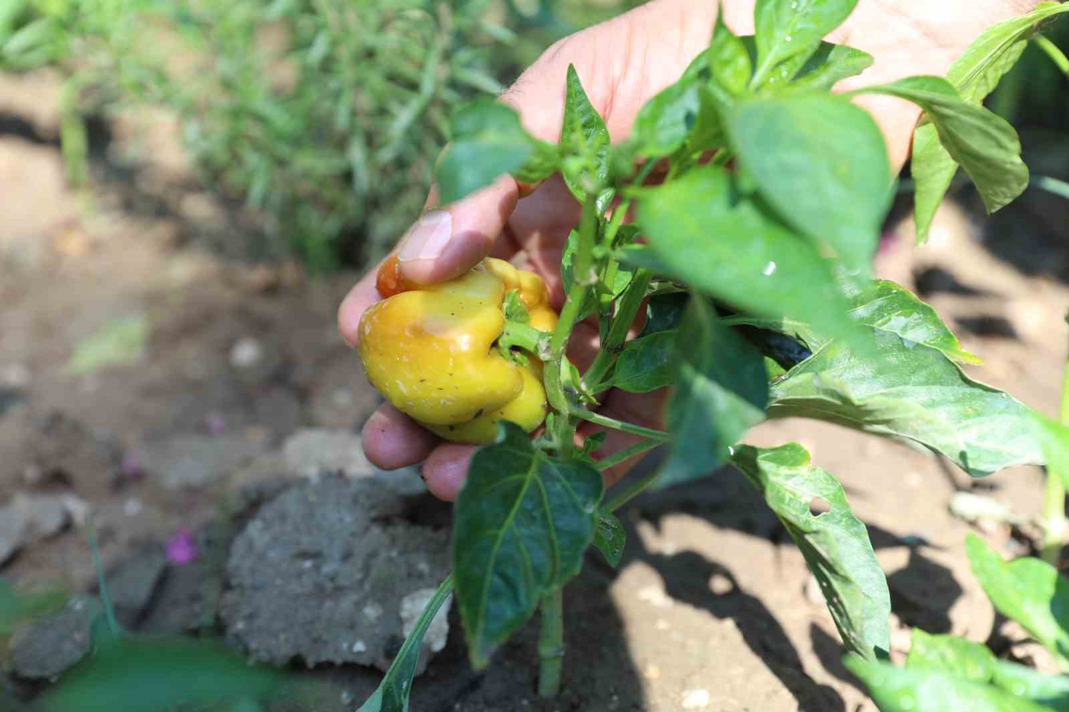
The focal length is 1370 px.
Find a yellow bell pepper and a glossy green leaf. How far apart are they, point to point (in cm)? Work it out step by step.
Yellow bell pepper: at (454, 350), depth ≈ 45.3 cm
Glossy green leaf: at (910, 401), depth ≈ 41.8 cm
Gap across the image ≈ 14.2 cm
Depth gap = 45.3 - 41.8 = 3.5 cm
Total distance = √(gap across the image² + depth gap²) = √(14.2² + 3.5²) = 14.6 cm
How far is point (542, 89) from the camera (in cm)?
51.3
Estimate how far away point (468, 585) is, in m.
0.38
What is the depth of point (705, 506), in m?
0.62
